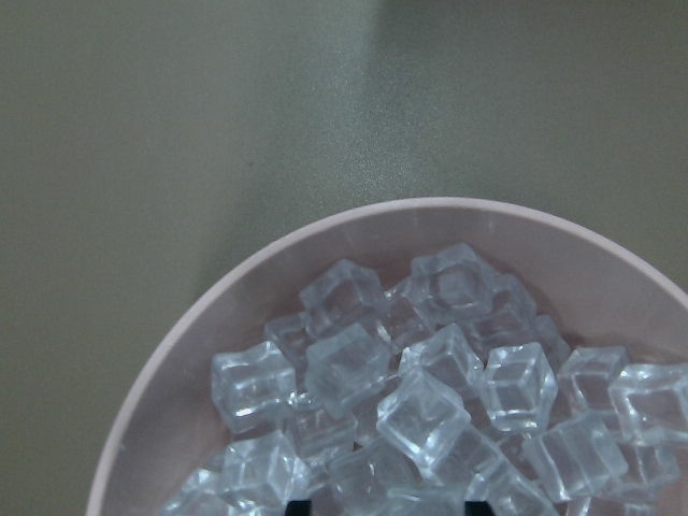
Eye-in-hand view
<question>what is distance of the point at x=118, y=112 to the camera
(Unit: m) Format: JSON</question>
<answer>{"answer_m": 0.261}</answer>
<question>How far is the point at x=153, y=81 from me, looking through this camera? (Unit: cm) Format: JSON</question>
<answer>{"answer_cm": 26.5}</answer>
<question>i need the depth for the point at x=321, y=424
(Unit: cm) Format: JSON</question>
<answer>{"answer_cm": 17.6}</answer>
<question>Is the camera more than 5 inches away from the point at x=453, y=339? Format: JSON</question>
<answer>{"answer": true}</answer>
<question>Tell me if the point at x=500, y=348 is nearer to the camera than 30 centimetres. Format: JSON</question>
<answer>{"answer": true}</answer>
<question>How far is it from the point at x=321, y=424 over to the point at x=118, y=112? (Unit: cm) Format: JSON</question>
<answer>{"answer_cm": 19.5}</answer>
